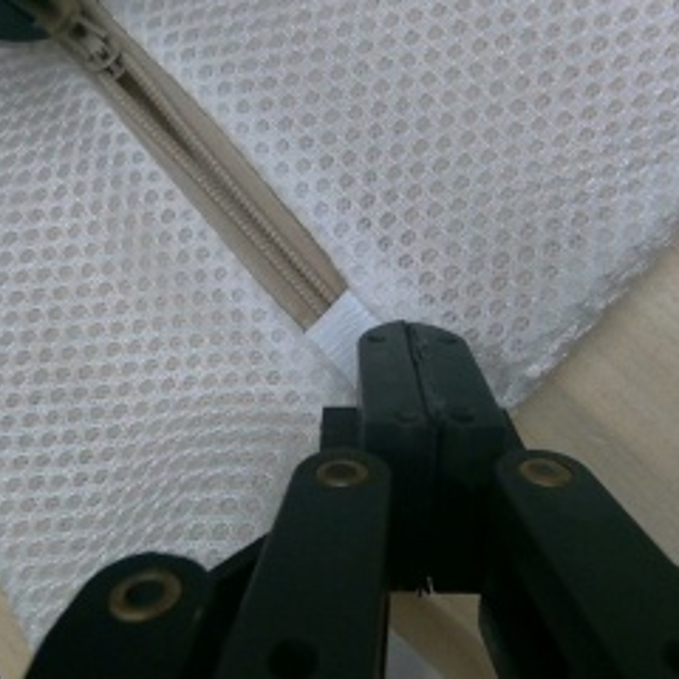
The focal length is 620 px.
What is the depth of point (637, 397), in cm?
10.5
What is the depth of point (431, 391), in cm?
7.8
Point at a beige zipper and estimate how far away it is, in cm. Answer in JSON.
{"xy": [264, 233], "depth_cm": 11.8}
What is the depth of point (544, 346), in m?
0.107
